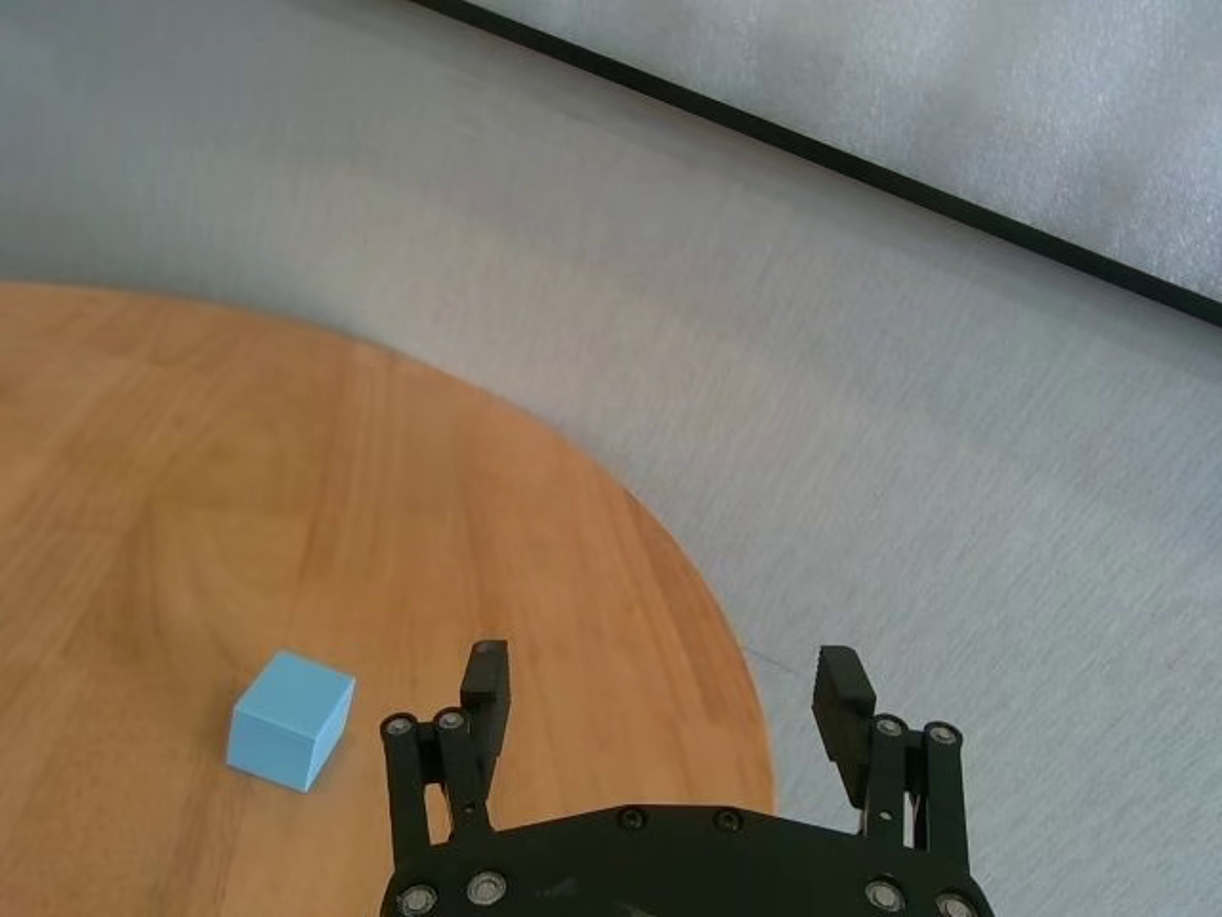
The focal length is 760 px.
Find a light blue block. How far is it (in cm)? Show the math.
Location: (291, 715)
Opposite edges: (239, 701), (337, 738)
Size in pixels = √((337 − 239)² + (738 − 701)²) = 105 px
Actual size ≈ 3.6 cm
Depth = focal length × actual size / size in pixels = 760 × 3.6 / 105 = 26.1 cm
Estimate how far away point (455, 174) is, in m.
0.53
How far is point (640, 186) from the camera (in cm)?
49.8
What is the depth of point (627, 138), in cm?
48.8
